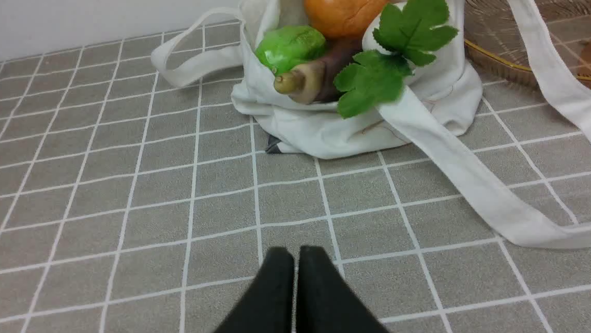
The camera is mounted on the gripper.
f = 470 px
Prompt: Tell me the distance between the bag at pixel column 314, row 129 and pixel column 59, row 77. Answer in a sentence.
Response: A straight line from the bag at pixel column 314, row 129 to pixel column 59, row 77 would be 314 mm long.

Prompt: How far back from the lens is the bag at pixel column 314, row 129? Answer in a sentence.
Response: The bag at pixel column 314, row 129 sits 341 mm from the camera.

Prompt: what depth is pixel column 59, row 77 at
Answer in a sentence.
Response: Seen from the camera, pixel column 59, row 77 lies at a depth of 495 mm.

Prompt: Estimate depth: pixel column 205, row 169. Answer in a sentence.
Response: The image puts pixel column 205, row 169 at a depth of 355 mm.

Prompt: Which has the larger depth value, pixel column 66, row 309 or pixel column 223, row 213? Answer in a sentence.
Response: Of pixel column 66, row 309 and pixel column 223, row 213, the one with the larger depth is pixel column 223, row 213.

